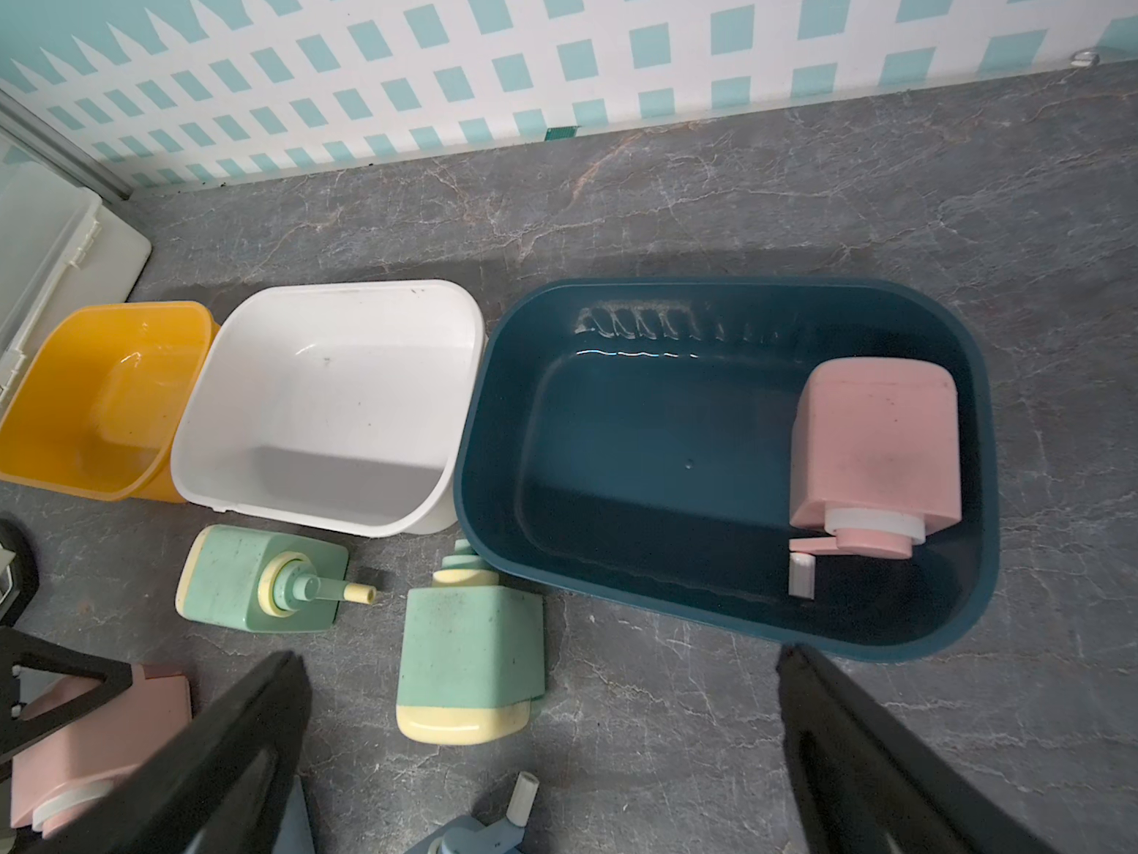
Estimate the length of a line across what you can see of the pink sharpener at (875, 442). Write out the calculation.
Actual size ≈ 7.9 cm
Opposite edges: (875, 357), (875, 557)
Size in the image = 557 - 357 = 200 px
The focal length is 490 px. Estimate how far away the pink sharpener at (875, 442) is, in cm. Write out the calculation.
Depth = focal length * actual size / size in the image = 490 * 7.9 / 200 = 19.4 cm
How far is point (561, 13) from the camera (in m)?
0.394
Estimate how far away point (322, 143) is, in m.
0.570
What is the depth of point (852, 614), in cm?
24.9
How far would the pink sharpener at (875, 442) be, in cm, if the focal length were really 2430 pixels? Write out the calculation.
Depth = focal length * actual size / size in the image = 2430 * 7.9 / 200 = 96.0 cm
